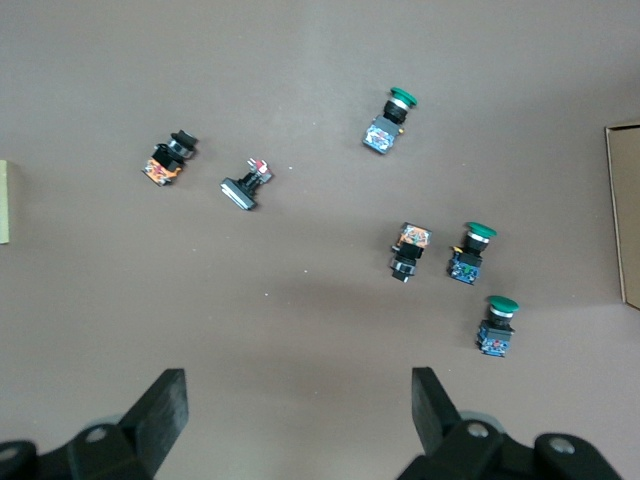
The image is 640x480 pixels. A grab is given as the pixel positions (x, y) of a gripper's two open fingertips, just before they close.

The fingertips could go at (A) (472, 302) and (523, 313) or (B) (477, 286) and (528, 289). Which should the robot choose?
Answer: A

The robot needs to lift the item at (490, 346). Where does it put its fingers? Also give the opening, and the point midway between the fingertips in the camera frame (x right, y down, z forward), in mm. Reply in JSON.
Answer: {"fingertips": [[475, 319], [515, 327]], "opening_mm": 58, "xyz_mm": [244, 116, 542]}

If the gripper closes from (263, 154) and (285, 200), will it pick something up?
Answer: No

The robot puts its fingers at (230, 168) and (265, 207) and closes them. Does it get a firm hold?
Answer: Yes

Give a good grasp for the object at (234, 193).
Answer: [[230, 169], [265, 206]]

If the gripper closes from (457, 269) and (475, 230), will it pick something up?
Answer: No

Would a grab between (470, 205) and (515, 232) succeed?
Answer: No

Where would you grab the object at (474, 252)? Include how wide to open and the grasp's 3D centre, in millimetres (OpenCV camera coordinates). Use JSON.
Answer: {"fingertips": [[445, 243], [486, 257]], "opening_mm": 59, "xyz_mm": [195, 12, 525]}

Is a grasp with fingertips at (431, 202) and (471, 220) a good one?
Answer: No

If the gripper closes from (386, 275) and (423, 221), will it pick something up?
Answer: Yes

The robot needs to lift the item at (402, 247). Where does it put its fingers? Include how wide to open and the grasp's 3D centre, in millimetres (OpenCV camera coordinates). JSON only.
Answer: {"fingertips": [[385, 243], [424, 258]], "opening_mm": 58, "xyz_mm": [114, 13, 531]}

